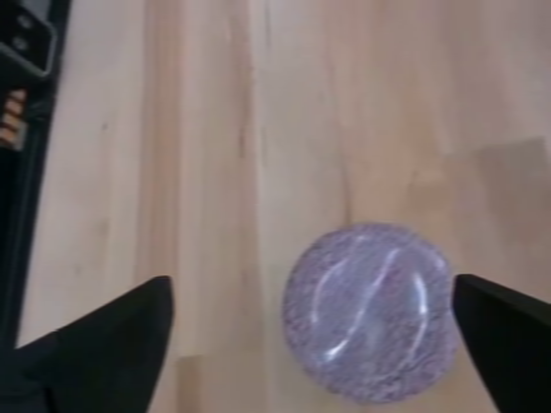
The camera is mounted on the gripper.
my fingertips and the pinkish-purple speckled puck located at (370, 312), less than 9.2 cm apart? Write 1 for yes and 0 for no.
1
